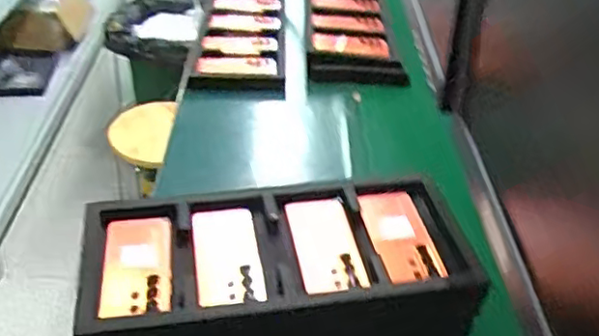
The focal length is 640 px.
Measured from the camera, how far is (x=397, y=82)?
1480mm

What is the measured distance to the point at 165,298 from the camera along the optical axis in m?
0.74

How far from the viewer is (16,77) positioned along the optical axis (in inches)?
85.30

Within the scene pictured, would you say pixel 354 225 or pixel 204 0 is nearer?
pixel 354 225

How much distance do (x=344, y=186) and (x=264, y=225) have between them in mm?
129

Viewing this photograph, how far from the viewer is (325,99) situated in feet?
4.57

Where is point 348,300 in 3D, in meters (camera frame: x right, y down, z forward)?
(0.057, 0.155, 0.748)

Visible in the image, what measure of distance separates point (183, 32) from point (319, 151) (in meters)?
0.66

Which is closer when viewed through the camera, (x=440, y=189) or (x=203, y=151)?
(x=440, y=189)

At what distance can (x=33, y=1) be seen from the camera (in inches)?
95.65

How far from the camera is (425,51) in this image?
23.12 inches

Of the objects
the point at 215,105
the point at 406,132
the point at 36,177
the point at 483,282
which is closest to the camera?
the point at 483,282

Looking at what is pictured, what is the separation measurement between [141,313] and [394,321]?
294mm

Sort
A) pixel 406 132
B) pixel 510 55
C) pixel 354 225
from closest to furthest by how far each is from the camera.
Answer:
pixel 510 55, pixel 354 225, pixel 406 132

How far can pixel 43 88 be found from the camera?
2.09 meters

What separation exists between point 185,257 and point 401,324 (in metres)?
0.27

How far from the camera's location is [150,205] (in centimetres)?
83.7

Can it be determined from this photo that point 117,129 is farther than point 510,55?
Yes

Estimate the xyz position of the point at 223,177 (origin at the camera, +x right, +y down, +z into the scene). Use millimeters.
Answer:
(-185, 22, 1559)

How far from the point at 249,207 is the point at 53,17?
1.86 meters

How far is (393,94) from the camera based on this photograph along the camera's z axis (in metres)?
1.46

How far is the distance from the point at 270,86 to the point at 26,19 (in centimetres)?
156.8

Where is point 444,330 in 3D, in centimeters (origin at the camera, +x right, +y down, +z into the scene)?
(17.2, 19.2, 75.4)
